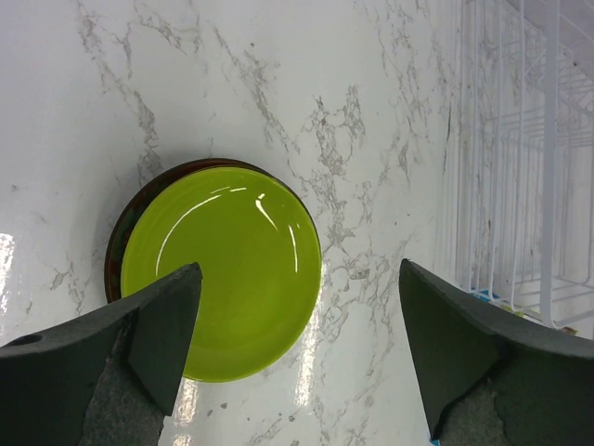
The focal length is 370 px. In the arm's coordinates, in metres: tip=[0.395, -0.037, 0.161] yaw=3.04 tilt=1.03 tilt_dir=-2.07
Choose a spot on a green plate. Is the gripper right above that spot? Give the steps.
Green plate: at (232, 220)
Spot straight below the gripper: (199, 255)
Offset right in the picture ~ 0.026 m
Offset up in the picture ~ 0.026 m
Picture right, in the arm's axes = (cos(yaw), sin(yaw)) = (cos(3.04), sin(3.04)) = (-0.995, 0.101)
Picture up, in the arm's axes = (-sin(yaw), cos(yaw)) = (-0.101, -0.995)
Move = offset right * picture right + offset up * picture up = 0.026 * (-0.995, 0.101) + 0.026 * (-0.101, -0.995) = (-0.028, -0.023) m
Goal = tip + move = (0.395, -0.037) + (-0.028, -0.023) = (0.367, -0.060) m
Distance to move = sqrt((-0.028)**2 + (-0.023)**2) = 0.036 m
Lined up (within 0.02 m)? 0.036 >= 0.02, so no
